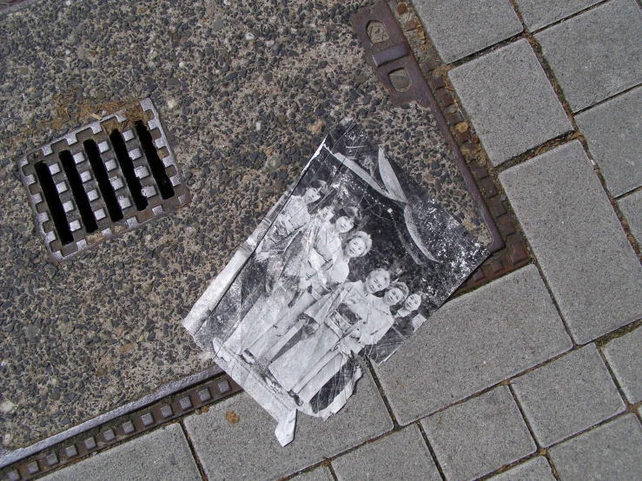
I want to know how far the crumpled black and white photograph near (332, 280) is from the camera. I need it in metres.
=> 0.64 meters.
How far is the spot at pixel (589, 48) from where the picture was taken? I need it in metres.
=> 0.65 meters.
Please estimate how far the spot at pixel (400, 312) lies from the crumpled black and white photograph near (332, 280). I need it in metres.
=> 0.09 meters.
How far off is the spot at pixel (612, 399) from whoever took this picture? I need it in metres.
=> 0.63 meters.
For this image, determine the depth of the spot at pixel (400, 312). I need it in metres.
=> 0.64 meters.
